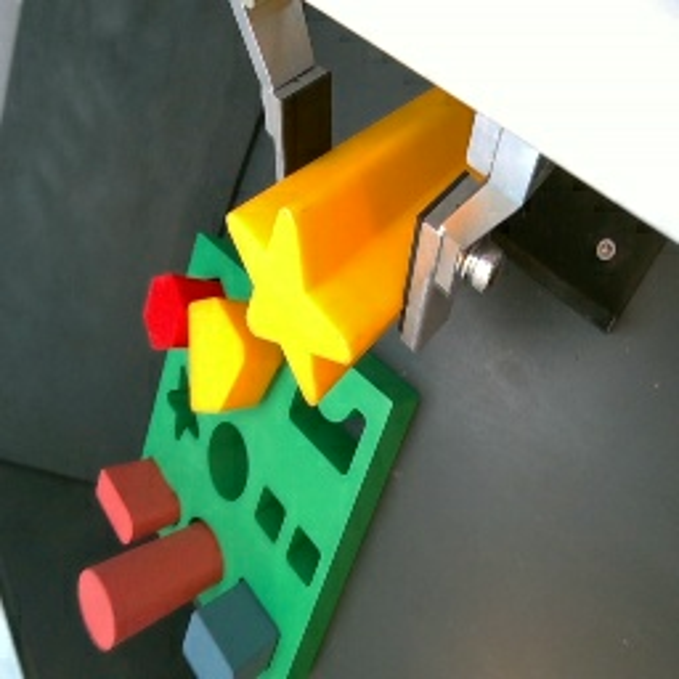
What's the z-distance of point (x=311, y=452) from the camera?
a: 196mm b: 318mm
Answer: b
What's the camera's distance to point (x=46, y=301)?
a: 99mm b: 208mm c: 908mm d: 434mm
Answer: d
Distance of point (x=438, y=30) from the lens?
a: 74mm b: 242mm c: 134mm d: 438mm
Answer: a
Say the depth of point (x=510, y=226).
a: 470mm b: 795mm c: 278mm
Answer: c
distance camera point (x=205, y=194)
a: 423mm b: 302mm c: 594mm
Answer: a
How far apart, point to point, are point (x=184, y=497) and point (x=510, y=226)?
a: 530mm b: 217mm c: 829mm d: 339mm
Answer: d
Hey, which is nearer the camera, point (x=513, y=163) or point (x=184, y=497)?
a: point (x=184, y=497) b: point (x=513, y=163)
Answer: b
